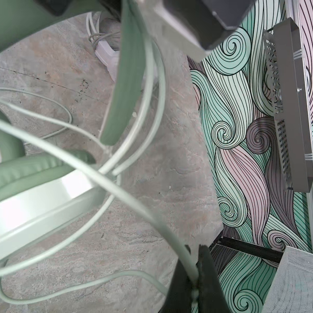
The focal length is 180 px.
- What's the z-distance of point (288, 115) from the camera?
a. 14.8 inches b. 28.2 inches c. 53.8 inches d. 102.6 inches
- a
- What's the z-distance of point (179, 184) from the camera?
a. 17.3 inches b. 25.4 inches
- b
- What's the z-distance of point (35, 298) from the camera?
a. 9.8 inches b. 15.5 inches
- b
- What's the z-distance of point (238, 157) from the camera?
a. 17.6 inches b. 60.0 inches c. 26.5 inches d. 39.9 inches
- c
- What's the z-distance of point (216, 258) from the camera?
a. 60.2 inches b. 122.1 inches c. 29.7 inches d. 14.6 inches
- c
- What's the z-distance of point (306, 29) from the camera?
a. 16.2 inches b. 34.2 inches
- a
